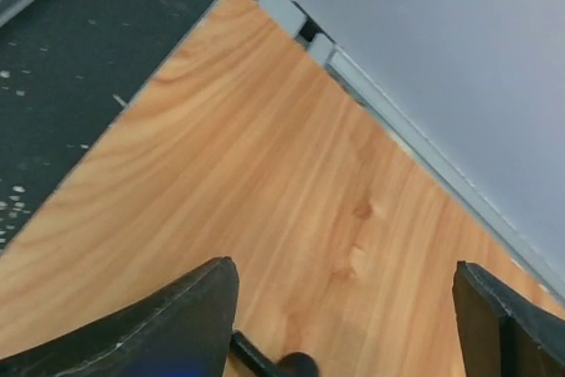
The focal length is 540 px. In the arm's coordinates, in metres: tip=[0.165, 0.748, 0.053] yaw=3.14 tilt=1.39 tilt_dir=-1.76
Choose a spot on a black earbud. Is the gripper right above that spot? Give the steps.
Black earbud: at (286, 376)
Spot straight below the gripper: (274, 297)
Gap right in the picture ≈ 0.003 m
Gap up in the picture ≈ -0.024 m
Picture right, in the arm's axes = (cos(yaw), sin(yaw)) = (cos(3.14), sin(3.14)) = (-1.000, 0.002)
Picture up, in the arm's axes = (-sin(yaw), cos(yaw)) = (-0.002, -1.000)
Move = gap right * picture right + gap up * picture up = 0.003 * (-1.000, 0.002) + (-0.024) * (-0.002, -1.000) = (-0.003, 0.024) m
Goal = tip + move = (0.165, 0.748) + (-0.003, 0.024) = (0.162, 0.772) m
Length of the move = sqrt((-0.003)^2 + 0.024^2) = 0.024 m
Lined up (within 0.02 m)? 0.024 >= 0.02, so no
